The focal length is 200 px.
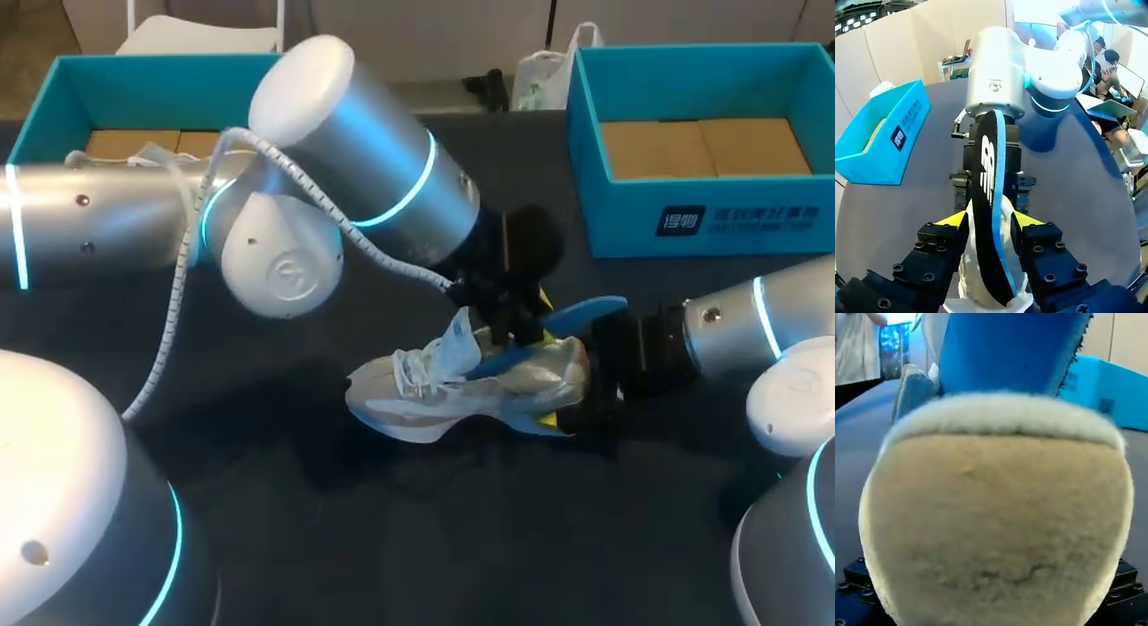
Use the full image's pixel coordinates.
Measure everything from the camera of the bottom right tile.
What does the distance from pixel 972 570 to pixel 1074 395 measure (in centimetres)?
47.9

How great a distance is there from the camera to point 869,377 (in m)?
1.11

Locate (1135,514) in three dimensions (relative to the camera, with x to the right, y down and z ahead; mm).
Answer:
(153, 46, 171)

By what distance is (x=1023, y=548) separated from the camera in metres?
0.04

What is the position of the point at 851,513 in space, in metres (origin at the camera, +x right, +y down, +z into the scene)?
(-0.133, 0.041, 0.155)

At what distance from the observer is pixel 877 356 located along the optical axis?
43.08 inches

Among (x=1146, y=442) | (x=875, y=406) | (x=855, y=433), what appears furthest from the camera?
(x=875, y=406)

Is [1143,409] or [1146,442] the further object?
[1143,409]

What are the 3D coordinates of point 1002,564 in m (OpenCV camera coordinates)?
(0.003, 0.022, 0.044)

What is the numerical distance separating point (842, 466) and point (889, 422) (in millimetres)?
151

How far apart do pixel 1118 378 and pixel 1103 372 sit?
4.0cm

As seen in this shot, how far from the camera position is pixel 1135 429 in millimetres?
405

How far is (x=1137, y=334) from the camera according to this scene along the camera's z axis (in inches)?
61.27

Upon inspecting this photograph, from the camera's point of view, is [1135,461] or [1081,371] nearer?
[1135,461]

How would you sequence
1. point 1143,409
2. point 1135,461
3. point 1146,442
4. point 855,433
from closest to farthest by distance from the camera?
point 1135,461 → point 855,433 → point 1146,442 → point 1143,409

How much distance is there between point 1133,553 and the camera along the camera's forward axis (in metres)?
0.13

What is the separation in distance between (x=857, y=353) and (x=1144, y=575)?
1600 mm

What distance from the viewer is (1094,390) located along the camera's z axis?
0.35 metres

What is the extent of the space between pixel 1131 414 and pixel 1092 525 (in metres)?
0.47

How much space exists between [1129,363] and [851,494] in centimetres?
281.8

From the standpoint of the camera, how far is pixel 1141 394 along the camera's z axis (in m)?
0.35

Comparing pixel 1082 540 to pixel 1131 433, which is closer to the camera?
pixel 1082 540

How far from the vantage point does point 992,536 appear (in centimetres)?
4.4
